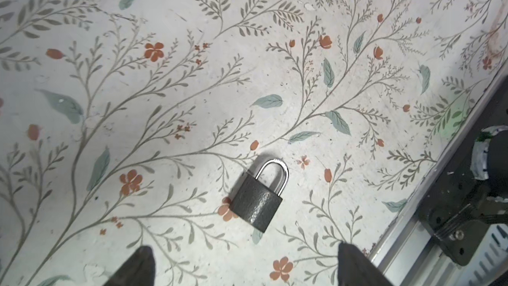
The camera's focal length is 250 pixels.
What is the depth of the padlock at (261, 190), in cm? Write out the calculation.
Actual span ≈ 3.2 cm
Edges: (243, 181), (281, 201)
Apparent span = √((281 - 243)² + (201 - 181)²) = 43 px
Depth = focal length · actual span / apparent span = 250 · 3.2 / 43 = 18.6 cm
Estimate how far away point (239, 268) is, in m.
0.194
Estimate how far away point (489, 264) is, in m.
0.263
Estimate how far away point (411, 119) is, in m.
0.247
